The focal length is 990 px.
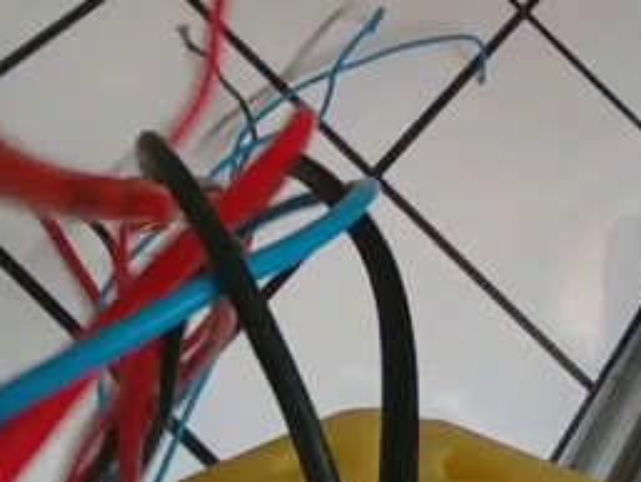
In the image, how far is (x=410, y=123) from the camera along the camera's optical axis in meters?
0.329

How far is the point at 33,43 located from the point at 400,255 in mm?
128

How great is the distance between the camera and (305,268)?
30.0 cm

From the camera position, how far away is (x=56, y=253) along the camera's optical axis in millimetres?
275

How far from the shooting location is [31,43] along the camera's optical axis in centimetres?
29.0

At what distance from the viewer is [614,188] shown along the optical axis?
0.353 m

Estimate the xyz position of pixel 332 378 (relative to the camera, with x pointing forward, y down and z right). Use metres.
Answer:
(0.293, 0.039, 0.004)

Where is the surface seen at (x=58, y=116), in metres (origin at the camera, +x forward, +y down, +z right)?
(0.286, -0.036, -0.075)

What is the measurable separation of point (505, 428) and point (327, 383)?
2.30 inches

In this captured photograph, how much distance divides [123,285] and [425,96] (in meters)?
0.125

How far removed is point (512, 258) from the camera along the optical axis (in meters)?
0.328

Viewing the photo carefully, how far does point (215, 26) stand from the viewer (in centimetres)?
31.4

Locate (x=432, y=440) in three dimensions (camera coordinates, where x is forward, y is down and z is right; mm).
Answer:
(87, 17, 10)

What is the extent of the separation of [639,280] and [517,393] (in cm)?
6.7

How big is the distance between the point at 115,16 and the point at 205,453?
132 millimetres

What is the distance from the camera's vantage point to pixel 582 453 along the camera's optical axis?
314mm

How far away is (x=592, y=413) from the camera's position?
12.59 inches
